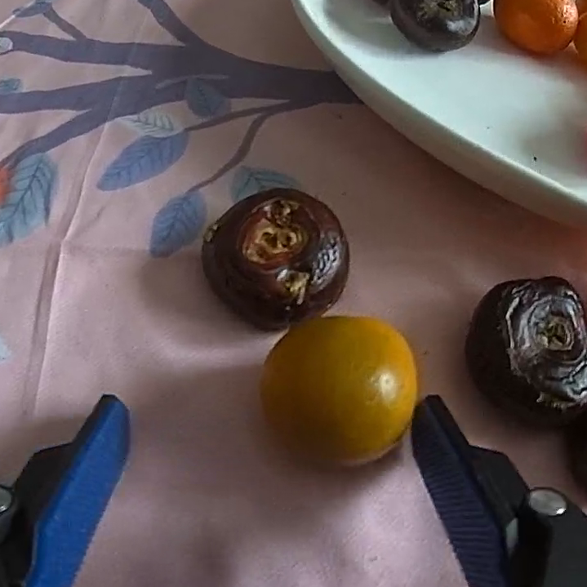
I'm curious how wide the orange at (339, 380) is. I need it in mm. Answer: 35 mm
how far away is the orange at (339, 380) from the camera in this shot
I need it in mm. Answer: 102 mm
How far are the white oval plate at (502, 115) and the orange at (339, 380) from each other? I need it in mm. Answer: 142 mm
